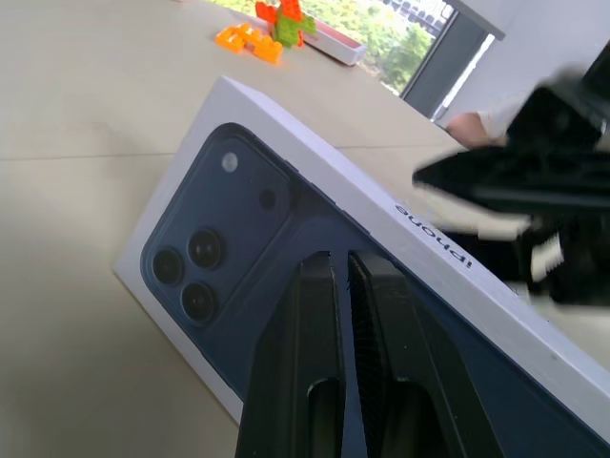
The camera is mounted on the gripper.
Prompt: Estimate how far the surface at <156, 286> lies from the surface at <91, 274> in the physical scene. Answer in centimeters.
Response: 3.1

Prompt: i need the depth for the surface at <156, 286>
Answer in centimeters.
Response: 14.7

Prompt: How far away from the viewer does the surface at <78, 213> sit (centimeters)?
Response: 17.4

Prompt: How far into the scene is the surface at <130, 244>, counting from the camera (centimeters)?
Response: 15.0

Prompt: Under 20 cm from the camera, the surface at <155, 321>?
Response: yes

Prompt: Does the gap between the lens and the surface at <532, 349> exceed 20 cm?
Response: no

